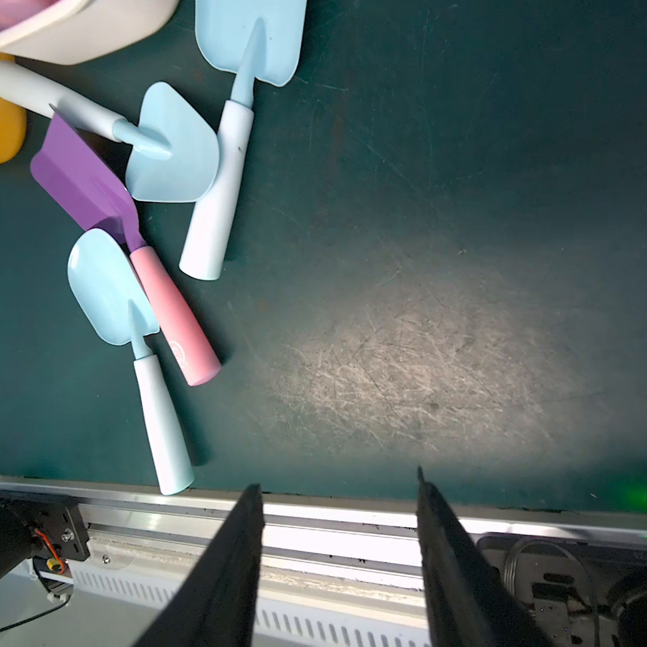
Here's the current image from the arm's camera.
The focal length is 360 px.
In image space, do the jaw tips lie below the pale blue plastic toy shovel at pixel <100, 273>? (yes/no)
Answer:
Yes.
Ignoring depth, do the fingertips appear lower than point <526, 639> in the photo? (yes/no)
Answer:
No.
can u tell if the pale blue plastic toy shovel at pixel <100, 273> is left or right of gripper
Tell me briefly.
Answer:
Left, judging by the image.
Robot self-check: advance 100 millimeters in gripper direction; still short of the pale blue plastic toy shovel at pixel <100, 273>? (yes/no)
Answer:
yes
